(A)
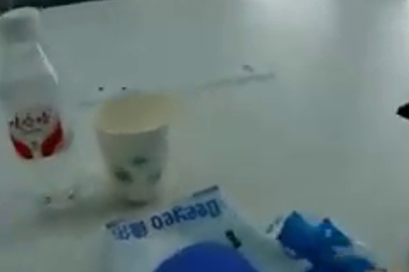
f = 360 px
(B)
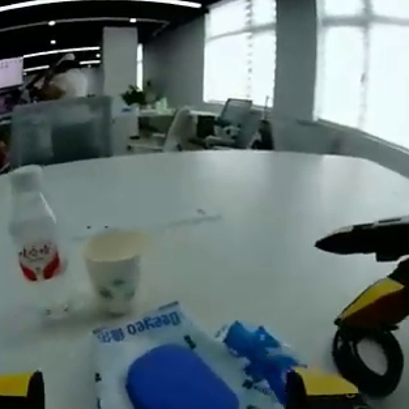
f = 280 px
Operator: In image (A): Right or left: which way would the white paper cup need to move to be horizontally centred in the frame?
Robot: Right
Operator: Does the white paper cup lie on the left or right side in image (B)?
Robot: Left
